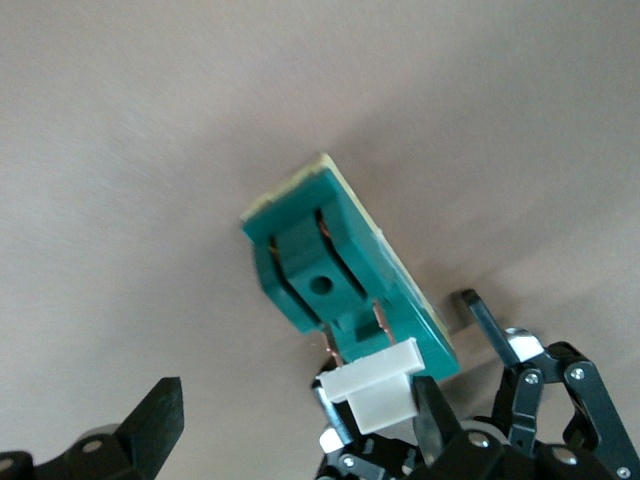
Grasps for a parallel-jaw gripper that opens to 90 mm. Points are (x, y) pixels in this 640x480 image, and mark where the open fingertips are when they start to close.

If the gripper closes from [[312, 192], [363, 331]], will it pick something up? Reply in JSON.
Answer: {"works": false, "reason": "too_narrow"}

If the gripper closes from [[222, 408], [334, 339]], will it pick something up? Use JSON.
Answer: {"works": false, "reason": "finger_hits_object"}

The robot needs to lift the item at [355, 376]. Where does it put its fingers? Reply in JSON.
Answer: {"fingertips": [[289, 342], [418, 263]]}

